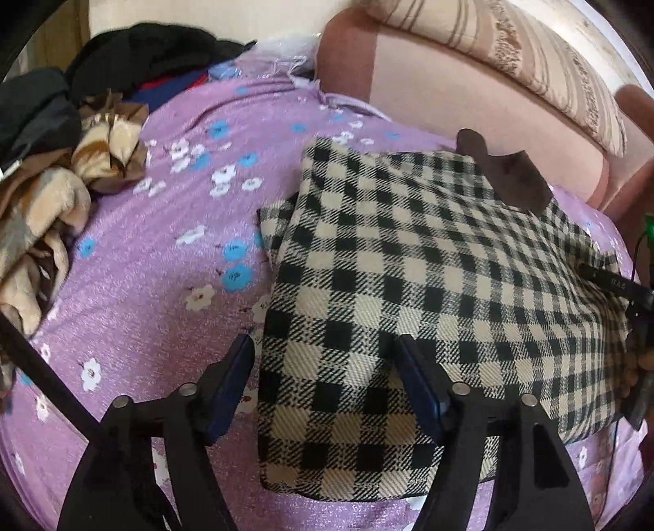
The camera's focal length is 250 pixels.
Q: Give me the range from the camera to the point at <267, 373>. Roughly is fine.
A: approx. 0.10 m
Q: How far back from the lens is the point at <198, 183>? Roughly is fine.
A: approx. 0.22 m
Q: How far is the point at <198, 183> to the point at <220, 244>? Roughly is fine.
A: approx. 0.09 m
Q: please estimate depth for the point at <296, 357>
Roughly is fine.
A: approx. 0.11 m
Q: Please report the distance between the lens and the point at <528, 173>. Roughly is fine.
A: approx. 0.26 m
